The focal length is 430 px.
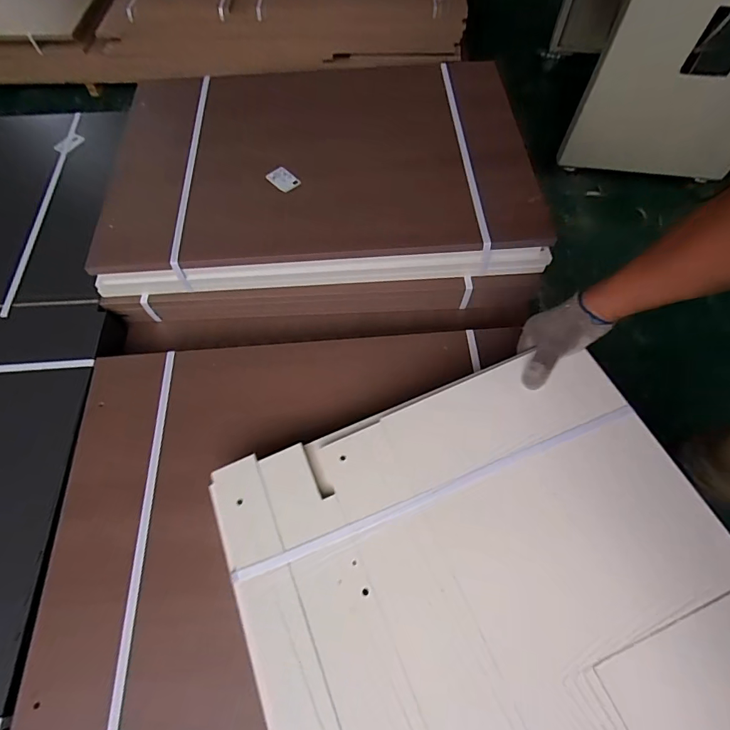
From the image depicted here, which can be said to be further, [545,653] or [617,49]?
[617,49]

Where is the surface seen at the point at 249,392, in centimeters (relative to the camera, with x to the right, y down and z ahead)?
(-18.2, 4.3, 67.8)

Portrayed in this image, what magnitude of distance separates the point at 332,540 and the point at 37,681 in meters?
0.40

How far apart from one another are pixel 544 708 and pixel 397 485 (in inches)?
10.14

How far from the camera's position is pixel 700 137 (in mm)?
1423

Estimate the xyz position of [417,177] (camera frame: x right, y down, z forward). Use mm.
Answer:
(101, -361, 828)

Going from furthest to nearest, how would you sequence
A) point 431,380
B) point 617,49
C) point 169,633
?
point 617,49, point 431,380, point 169,633

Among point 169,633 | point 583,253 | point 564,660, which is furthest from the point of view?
point 583,253

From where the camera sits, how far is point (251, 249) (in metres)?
0.73

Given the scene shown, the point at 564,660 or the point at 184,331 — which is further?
the point at 184,331

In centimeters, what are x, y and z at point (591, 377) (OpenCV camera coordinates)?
(29.7, 1.6, 56.7)

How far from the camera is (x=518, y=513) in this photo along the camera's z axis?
0.51m

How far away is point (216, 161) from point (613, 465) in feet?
2.62

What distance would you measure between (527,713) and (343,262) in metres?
0.64

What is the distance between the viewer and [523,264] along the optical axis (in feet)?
2.55

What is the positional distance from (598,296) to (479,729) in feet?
1.58

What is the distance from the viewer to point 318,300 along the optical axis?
0.81m

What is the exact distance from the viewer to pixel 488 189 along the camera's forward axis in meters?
0.80

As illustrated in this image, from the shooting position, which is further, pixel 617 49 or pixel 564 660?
pixel 617 49

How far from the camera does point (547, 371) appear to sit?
56.3 centimetres

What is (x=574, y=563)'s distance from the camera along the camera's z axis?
1.563ft

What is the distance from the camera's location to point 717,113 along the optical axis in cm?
134.3

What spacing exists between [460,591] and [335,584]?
13.9 cm
